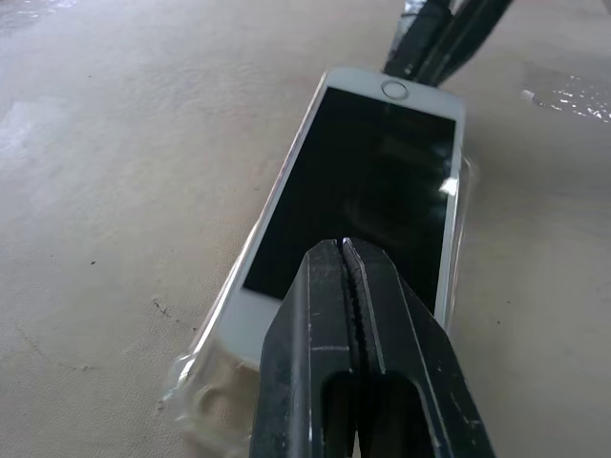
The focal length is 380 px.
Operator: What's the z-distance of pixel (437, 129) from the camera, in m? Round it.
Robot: roughly 0.14 m
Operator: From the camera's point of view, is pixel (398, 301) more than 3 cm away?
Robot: yep
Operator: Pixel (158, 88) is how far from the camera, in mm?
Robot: roughly 183 mm
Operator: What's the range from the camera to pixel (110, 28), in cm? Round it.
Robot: roughly 21 cm
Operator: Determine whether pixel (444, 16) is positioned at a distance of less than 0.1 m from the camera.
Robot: nope
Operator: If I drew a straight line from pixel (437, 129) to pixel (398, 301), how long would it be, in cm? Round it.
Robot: roughly 10 cm
